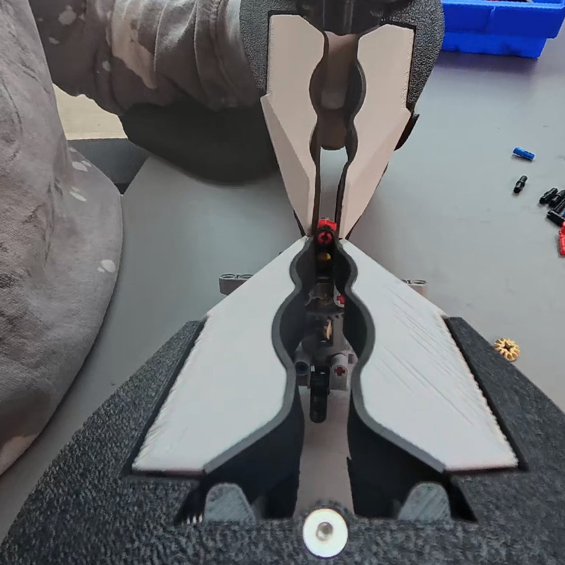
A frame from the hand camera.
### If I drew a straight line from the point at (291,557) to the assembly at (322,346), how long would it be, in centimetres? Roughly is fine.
~11 centimetres.

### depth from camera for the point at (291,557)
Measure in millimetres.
~49 millimetres.

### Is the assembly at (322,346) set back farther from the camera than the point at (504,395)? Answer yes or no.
Yes.

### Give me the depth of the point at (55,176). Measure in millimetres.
~255 millimetres.

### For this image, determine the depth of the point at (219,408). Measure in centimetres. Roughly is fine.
~8 centimetres.

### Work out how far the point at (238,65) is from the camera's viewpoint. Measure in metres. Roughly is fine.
~0.30 metres.

